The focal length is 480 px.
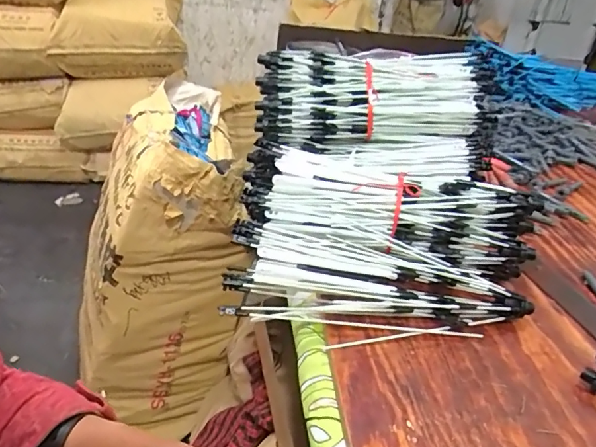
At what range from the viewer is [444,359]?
1.536ft

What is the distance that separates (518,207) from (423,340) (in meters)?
0.19

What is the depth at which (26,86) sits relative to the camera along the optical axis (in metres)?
2.19

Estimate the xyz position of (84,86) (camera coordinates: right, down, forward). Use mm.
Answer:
(-962, -619, 2186)

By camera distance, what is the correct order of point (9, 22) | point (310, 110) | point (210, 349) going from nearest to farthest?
point (310, 110), point (210, 349), point (9, 22)

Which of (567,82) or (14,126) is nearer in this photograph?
(567,82)

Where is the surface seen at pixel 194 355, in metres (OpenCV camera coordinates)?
(-0.226, 0.290, 1.059)

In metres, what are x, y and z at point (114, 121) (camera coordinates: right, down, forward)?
(-0.812, -0.453, 2.149)

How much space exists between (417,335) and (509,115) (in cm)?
68.9

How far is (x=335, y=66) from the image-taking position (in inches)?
27.42

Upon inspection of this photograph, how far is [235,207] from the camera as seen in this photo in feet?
2.78

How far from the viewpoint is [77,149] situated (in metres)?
2.30

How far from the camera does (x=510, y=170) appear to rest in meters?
0.83

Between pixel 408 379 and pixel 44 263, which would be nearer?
pixel 408 379

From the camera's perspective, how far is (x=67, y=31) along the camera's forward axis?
211.9cm

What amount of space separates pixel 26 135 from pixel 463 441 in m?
2.45

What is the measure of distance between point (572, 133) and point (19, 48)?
2155 mm

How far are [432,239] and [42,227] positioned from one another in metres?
1.99

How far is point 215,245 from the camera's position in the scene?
34.87 inches

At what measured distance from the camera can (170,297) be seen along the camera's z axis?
0.94 m

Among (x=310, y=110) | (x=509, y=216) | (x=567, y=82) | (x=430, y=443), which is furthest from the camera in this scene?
(x=567, y=82)

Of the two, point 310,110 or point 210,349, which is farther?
point 210,349

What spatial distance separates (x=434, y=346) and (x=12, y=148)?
2407 millimetres
